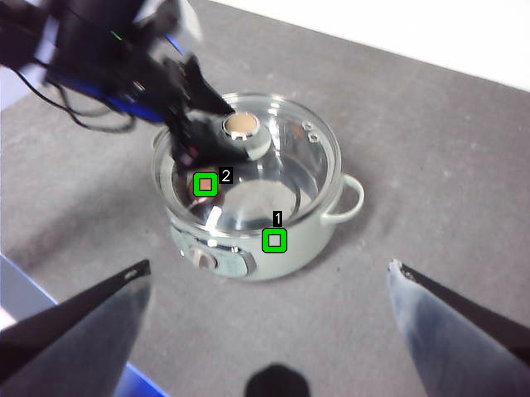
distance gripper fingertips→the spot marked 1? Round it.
The spot marked 1 is 29 centimeters away.
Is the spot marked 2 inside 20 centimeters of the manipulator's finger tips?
No.
